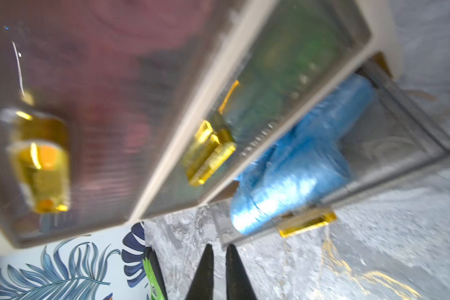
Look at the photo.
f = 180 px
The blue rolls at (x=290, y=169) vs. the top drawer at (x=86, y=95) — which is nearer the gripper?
the blue rolls
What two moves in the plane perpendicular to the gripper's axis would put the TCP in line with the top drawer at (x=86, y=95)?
left by 56 mm / up by 76 mm
